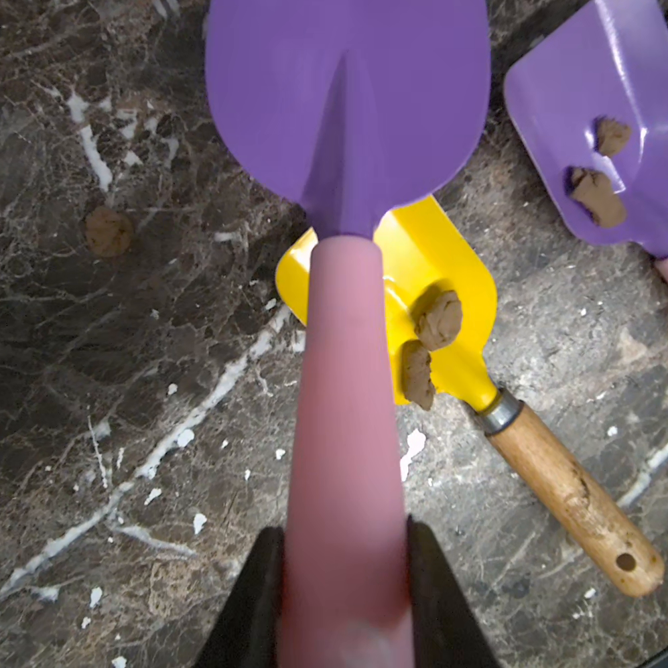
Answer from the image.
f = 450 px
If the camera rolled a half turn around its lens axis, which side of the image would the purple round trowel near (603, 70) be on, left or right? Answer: Left
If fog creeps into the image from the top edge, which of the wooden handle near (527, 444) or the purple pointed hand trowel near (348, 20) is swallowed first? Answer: The purple pointed hand trowel
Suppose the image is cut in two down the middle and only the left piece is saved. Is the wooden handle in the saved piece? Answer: No
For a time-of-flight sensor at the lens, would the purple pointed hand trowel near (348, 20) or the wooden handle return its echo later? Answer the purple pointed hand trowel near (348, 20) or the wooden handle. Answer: The wooden handle
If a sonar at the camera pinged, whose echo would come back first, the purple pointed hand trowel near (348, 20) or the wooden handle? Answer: The purple pointed hand trowel
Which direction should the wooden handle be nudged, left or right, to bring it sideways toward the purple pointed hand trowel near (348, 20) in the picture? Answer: Left
